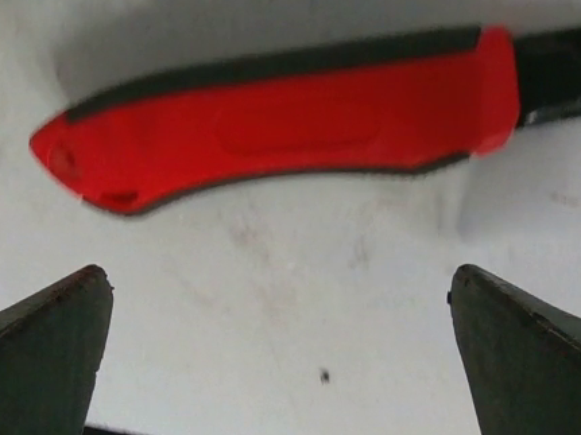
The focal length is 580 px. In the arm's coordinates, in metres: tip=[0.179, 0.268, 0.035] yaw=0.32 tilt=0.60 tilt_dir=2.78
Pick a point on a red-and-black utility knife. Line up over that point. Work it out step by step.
Red-and-black utility knife: at (392, 104)
Going straight down, the gripper lands at: (330, 223)
Gap right in the image ≈ 0.021 m
Gap up in the image ≈ 0.046 m
Image right, in the arm's axes = (cos(yaw), sin(yaw)) = (cos(0.32), sin(0.32)) = (0.949, 0.315)
Image up, in the arm's axes = (-sin(yaw), cos(yaw)) = (-0.315, 0.949)
Move = gap right × image right + gap up × image up = 0.021 × (0.949, 0.315) + 0.046 × (-0.315, 0.949) = (0.005, 0.050) m
Target = tip + move = (0.179, 0.268) + (0.005, 0.050) = (0.184, 0.318) m
Length of the move = √(0.005² + 0.050²) = 0.050 m
Lined up already (within 0.02 m)? 0.050 ≥ 0.02, so no
